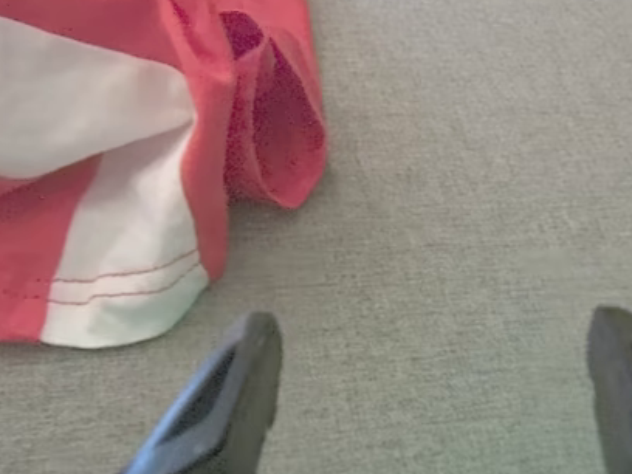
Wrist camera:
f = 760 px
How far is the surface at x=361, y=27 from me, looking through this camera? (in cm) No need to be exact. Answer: 30
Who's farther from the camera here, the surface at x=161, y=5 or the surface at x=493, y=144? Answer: surface at x=493, y=144
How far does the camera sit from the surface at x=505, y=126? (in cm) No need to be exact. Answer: 26
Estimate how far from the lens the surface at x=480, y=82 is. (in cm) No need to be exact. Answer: 27
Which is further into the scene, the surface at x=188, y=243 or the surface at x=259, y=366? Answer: surface at x=188, y=243
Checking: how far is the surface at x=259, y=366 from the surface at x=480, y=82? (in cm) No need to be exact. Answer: 20
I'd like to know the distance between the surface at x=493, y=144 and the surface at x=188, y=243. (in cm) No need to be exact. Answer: 11
